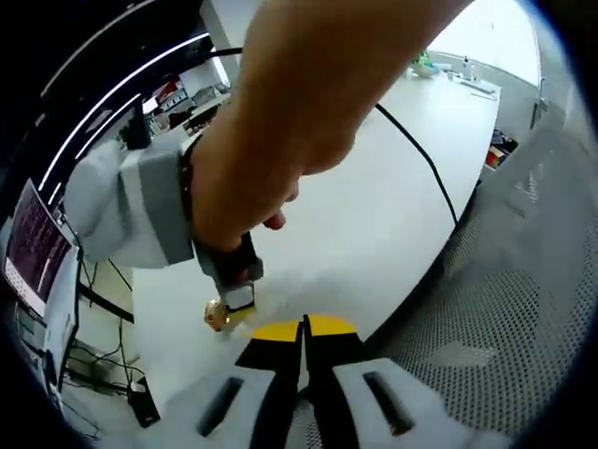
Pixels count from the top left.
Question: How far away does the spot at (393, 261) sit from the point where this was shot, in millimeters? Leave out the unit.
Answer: 194

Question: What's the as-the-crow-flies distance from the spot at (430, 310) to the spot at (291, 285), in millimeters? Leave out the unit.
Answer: 151

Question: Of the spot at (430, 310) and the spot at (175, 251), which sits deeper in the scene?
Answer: spot at (430, 310)

